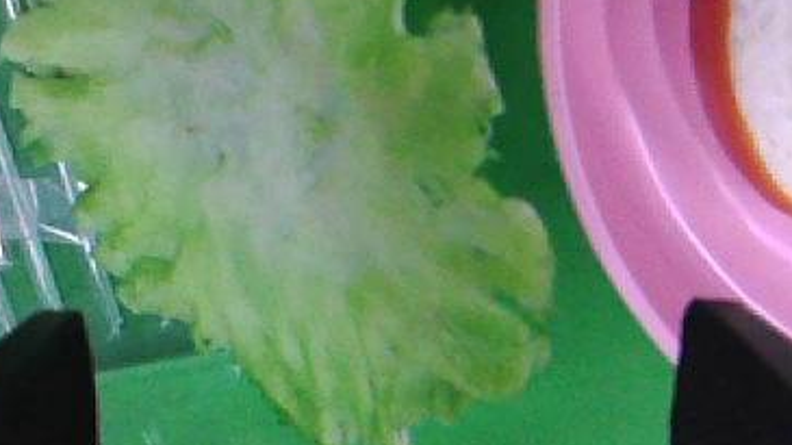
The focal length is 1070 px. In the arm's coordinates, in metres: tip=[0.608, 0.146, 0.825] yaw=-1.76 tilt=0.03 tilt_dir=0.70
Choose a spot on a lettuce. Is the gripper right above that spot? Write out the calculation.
Lettuce: at (280, 148)
Going straight down, the gripper lands at: (381, 258)
Gap right in the image ≈ -0.016 m
Gap up in the image ≈ 0.009 m
Image right, in the arm's axes = (cos(yaw), sin(yaw)) = (cos(-1.76), sin(-1.76)) = (-0.188, -0.982)
Image up, in the arm's axes = (-sin(yaw), cos(yaw)) = (0.982, -0.188)
Move = gap right · image right + gap up · image up = -0.016 · (-0.188, -0.982) + 0.009 · (0.982, -0.188) = (0.012, 0.014) m
Target = tip + move = (0.608, 0.146) + (0.012, 0.014) = (0.620, 0.160) m
Distance to move = √(0.012² + 0.014²) = 0.018 m
Lined up (within 0.02 m)? 0.018 < 0.02, so yes
